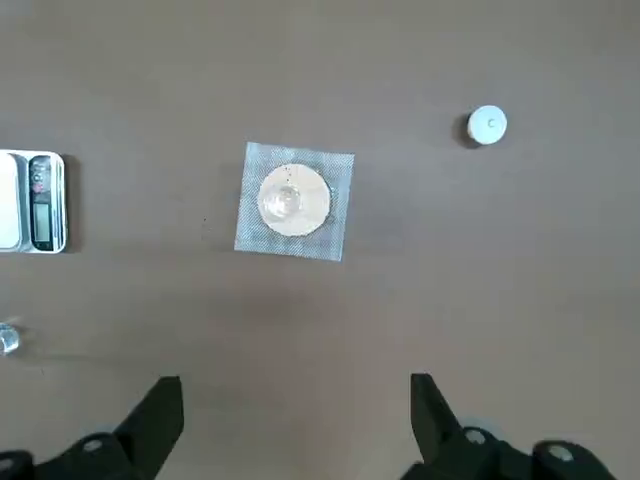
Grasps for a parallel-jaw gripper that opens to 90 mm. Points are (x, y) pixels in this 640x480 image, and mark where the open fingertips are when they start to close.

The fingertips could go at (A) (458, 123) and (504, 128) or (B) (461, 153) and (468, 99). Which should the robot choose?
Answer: A

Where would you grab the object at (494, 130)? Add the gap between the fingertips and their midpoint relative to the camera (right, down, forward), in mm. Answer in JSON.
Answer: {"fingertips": [[471, 105], [491, 150]], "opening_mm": 71, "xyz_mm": [229, -163, 552]}

